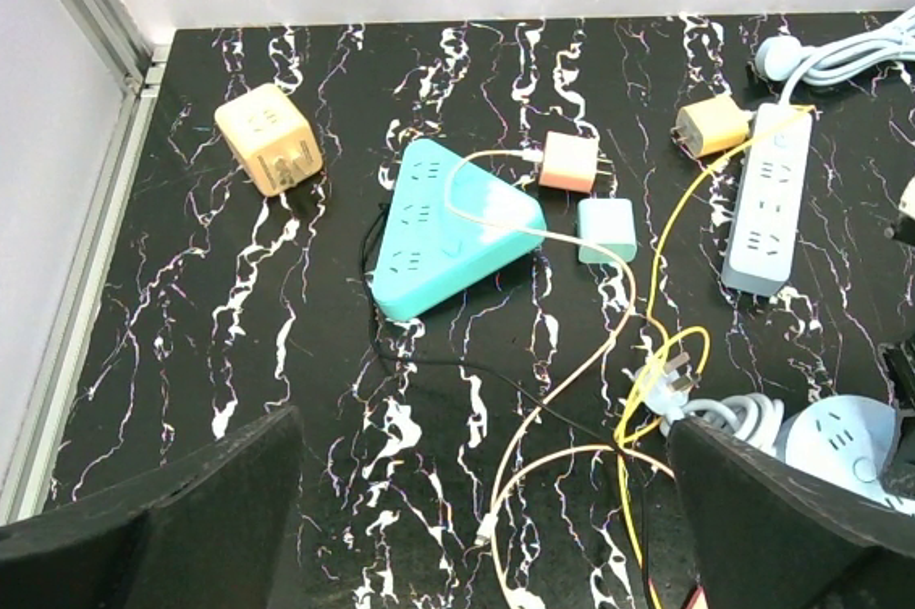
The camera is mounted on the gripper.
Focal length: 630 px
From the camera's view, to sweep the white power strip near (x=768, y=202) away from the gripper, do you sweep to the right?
yes
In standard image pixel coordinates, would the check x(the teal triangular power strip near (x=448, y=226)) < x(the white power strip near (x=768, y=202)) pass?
yes
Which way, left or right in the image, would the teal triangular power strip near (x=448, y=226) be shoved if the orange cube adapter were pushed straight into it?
right
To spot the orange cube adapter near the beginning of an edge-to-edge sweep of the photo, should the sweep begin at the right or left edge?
left
